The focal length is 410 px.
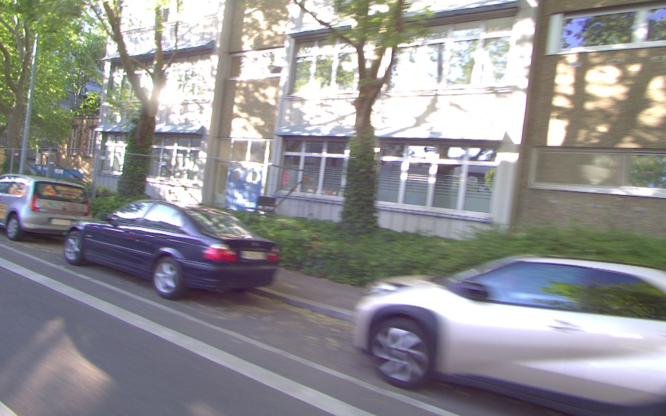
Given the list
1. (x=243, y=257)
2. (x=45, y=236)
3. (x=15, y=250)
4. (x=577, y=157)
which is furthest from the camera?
(x=577, y=157)

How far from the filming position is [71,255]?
299 inches

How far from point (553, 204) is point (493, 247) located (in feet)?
18.5

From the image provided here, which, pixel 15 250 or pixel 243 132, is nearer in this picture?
pixel 15 250

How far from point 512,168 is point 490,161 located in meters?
3.46

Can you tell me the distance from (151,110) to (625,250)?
15266mm

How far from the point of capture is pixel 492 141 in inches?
467

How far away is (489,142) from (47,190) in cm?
1159

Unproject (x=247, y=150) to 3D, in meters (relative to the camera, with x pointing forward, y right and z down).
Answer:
(20.67, -4.30, -2.77)

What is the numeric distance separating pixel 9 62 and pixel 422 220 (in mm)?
23927

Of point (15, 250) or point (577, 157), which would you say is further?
point (577, 157)

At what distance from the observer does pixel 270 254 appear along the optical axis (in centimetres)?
667

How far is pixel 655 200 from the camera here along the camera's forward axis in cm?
1049

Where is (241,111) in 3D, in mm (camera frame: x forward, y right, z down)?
(18357, -4082, -4119)

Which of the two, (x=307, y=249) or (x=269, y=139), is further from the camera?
(x=269, y=139)

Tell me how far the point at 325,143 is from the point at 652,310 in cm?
1213

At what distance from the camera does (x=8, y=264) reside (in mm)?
6724

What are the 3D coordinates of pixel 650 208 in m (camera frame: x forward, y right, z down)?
(10.52, 8.15, 0.01)

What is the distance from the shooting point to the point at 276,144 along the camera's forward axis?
16381mm

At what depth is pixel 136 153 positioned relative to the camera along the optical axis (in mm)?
15257

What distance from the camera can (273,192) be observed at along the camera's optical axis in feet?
53.4

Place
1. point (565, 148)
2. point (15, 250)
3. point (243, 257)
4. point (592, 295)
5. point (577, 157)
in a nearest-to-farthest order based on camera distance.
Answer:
point (592, 295) < point (243, 257) < point (15, 250) < point (565, 148) < point (577, 157)

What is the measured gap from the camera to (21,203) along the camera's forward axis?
9.16 metres
